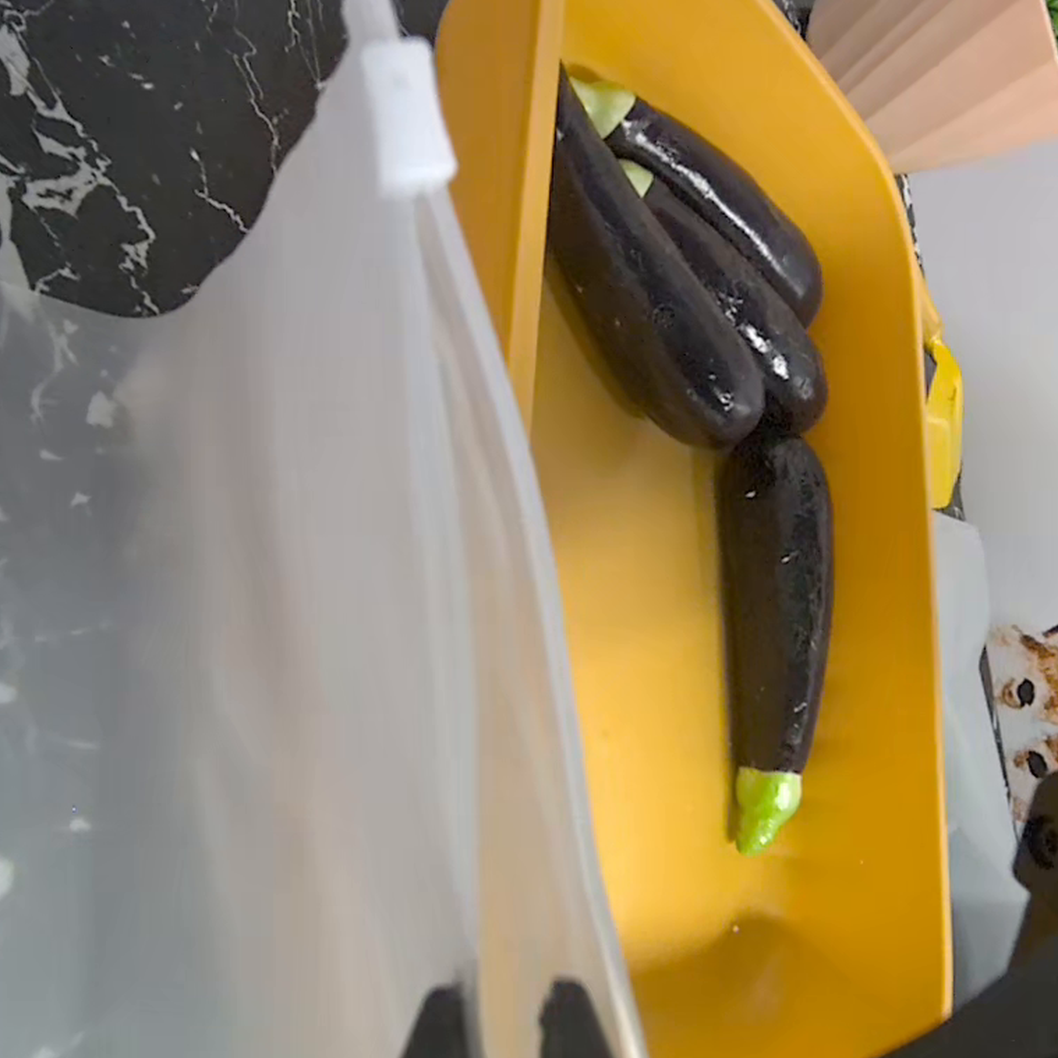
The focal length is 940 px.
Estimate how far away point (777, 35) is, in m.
0.34
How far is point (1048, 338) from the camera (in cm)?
62.2
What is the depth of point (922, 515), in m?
0.38
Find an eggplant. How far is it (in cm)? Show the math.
Position in the image: (778, 555)
Edges: (726, 644), (828, 640)
Span in pixels = √((828 - 726)² + (644 - 640)²) = 102 px
Real span ≈ 3.9 cm
Depth = focal length × real span / span in pixels = 940 × 3.9 / 102 = 35.9 cm
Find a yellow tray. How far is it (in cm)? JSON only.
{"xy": [786, 951], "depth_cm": 35.7}
